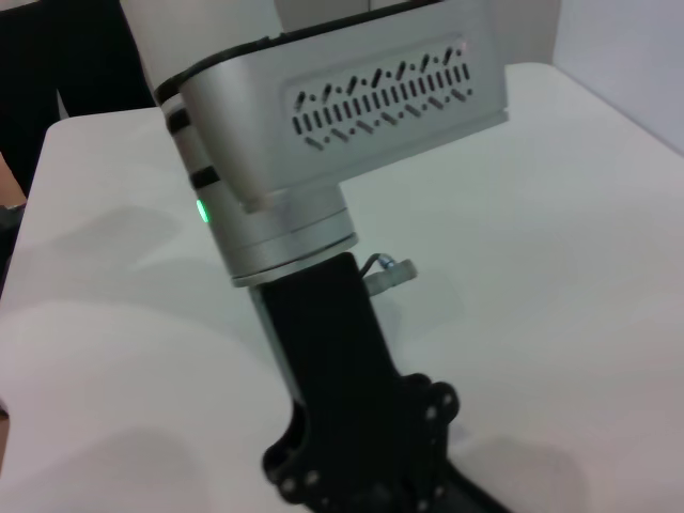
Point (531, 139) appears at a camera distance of 63.5 centimeters.
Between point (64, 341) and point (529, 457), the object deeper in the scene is point (64, 341).
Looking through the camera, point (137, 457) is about 35.5 centimeters away.
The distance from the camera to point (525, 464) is 34.6 centimeters.
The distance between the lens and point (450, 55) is 22.5 centimeters.
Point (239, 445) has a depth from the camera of 36.0 centimeters.
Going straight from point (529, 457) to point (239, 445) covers 15.7 centimeters.
